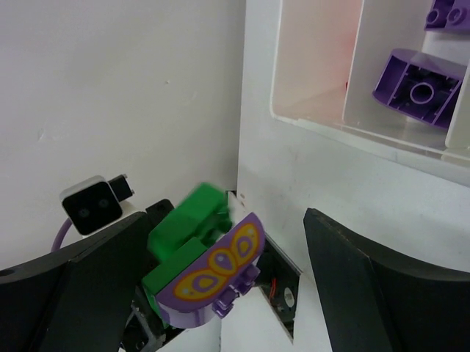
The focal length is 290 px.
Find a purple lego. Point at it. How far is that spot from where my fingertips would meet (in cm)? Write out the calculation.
Where the fingertips would meet: pixel (226, 215), depth ≈ 14.9 cm
Purple lego: pixel (420, 83), depth ≈ 17.6 cm
Ahead = object depth - fingertip depth = 17.6 - 14.9 = 2.7 cm
Right of the fingertips ≈ 11.8 cm
Down from the fingertips ≈ -7.7 cm
Straight-line distance = sqrt(ahead^2 + right^2 + down^2) = sqrt(2.7^2 + 11.8^2 + (-7.7)^2) = 14.3 cm
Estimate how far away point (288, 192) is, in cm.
45.7
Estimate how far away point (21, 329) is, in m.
0.062
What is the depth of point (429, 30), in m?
0.196
